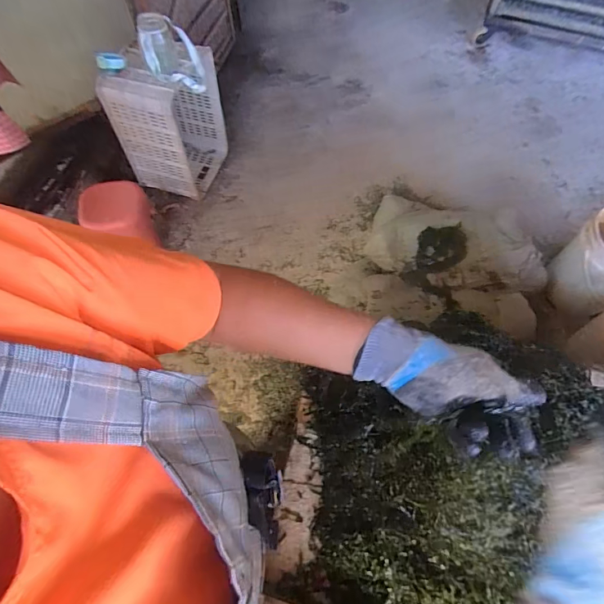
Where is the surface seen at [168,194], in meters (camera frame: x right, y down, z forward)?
(-0.564, -0.454, 1.653)

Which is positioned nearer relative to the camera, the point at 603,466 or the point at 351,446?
the point at 603,466

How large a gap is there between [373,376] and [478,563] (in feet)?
1.169

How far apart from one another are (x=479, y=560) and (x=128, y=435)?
52.1 centimetres

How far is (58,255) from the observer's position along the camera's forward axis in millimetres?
228

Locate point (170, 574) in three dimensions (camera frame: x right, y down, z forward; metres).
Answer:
(-0.072, 0.148, 0.213)

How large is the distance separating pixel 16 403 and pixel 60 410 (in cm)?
1.9

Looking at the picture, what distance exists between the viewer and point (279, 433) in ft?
4.216

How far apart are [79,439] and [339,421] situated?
494 mm

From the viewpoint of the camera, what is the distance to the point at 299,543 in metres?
0.598

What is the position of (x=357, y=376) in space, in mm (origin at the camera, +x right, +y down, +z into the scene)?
(53, 71, 371)

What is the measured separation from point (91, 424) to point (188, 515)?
82mm

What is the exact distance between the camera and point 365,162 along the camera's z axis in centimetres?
196.5

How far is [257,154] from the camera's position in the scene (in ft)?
6.499

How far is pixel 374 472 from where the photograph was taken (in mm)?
604

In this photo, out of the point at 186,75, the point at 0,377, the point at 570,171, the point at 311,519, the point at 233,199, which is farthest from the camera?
the point at 570,171

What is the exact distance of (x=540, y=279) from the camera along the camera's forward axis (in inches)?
58.29

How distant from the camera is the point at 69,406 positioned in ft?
0.631

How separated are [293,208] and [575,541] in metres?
1.587

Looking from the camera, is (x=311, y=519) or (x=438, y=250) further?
(x=438, y=250)

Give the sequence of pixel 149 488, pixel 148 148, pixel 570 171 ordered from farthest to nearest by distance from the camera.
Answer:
pixel 570 171
pixel 148 148
pixel 149 488

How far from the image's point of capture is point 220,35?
1.815 meters
